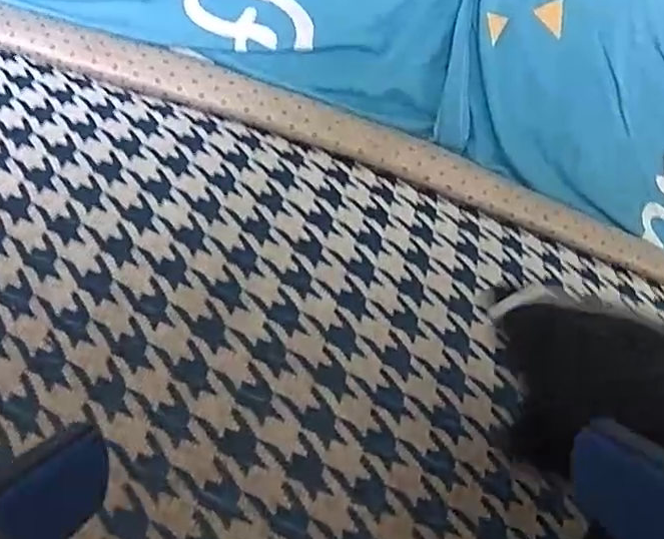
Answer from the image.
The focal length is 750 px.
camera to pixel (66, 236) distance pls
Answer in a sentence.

That's 30.0 centimeters.

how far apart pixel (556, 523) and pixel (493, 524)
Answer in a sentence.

It comes to 2.9 centimeters.

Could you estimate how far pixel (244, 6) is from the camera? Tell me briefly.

About 40.3 centimeters from the camera.

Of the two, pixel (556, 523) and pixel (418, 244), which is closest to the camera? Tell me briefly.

Pixel (556, 523), it seems.

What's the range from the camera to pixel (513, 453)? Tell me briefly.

29.2 centimeters or so.

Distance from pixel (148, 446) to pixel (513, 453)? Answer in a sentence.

The distance is about 14.5 centimeters.

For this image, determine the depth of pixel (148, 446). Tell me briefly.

About 24.8 centimeters.

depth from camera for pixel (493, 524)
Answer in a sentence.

That's 26.7 centimeters.

